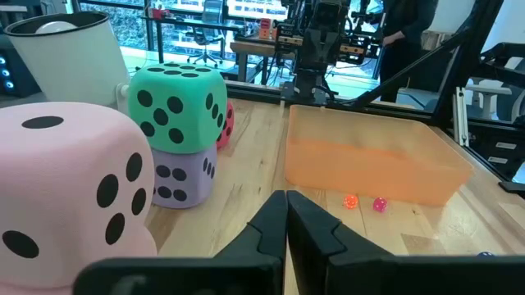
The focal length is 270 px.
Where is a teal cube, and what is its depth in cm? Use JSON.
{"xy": [177, 94], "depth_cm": 24.6}
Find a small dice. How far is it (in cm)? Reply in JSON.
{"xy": [380, 201], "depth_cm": 35.9}
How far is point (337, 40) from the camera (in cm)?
51.5
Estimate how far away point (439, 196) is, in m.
0.368
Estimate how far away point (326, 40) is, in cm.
51.9
